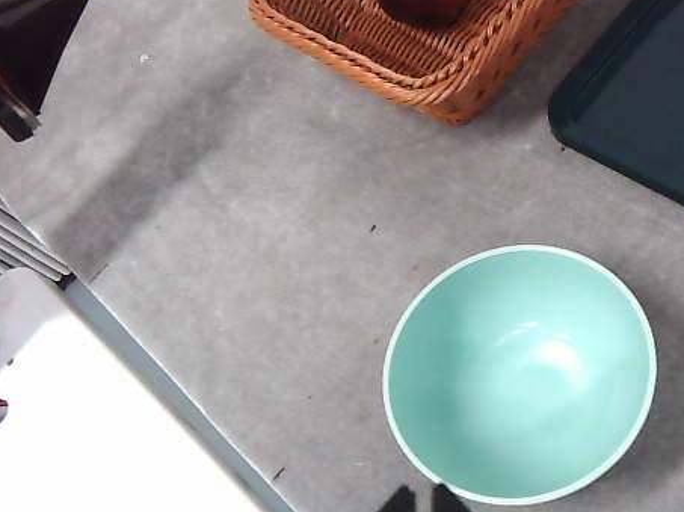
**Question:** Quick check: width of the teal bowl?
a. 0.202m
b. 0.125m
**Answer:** b

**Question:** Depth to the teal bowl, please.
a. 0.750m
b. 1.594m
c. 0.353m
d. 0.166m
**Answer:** c

